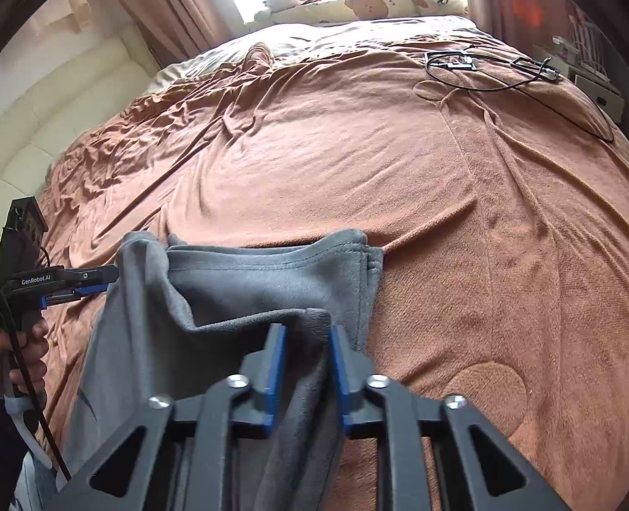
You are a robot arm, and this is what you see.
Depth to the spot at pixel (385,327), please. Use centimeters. Around 14.5 centimeters.
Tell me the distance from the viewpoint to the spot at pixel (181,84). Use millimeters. About 612 millimeters.
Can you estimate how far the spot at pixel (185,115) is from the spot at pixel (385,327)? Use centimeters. approx 61.3 centimeters
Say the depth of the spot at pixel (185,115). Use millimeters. About 499 millimeters from the camera.
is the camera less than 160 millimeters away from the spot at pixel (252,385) yes
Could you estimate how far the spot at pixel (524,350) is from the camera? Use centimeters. Maybe 10.7 centimeters.
